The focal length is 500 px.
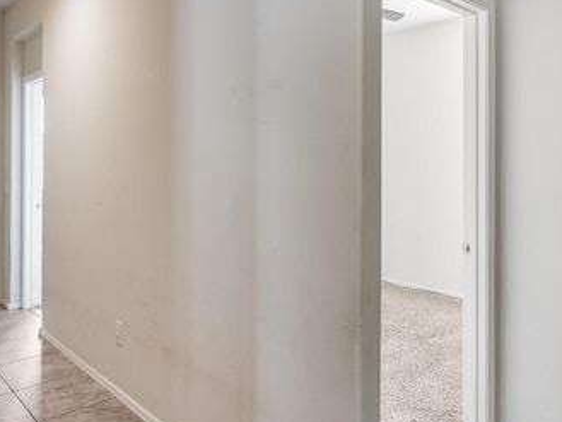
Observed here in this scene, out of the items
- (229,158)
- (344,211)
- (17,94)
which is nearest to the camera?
(344,211)

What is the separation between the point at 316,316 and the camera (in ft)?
5.67

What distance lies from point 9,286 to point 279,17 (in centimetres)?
423

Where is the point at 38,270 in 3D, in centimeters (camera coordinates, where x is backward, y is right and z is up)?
(-504, -212, -50)

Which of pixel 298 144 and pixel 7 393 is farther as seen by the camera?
pixel 7 393

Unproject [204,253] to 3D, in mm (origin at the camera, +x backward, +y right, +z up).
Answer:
(-2291, -311, -173)

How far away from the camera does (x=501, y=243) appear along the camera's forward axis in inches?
90.2

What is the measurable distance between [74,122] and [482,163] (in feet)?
8.55

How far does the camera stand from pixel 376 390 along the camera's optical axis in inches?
64.3

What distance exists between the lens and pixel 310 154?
1.70 meters

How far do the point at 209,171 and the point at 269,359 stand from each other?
81cm

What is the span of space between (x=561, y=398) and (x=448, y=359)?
3.94 ft

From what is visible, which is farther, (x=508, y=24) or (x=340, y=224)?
(x=508, y=24)

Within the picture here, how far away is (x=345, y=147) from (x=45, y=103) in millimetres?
3009

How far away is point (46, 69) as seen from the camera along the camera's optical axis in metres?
3.86

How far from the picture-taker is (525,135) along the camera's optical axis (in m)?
2.15

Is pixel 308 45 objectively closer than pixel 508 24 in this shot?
Yes

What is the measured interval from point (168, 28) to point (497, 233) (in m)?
1.86

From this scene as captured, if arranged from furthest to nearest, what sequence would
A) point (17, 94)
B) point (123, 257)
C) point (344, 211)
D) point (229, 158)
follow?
point (17, 94), point (123, 257), point (229, 158), point (344, 211)

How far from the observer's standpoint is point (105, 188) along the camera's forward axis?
3137 millimetres

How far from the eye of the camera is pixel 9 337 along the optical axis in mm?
4267

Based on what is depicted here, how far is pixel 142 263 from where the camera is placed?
2.79m

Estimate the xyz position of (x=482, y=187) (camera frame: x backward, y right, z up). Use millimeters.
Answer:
(-2205, 932, 108)
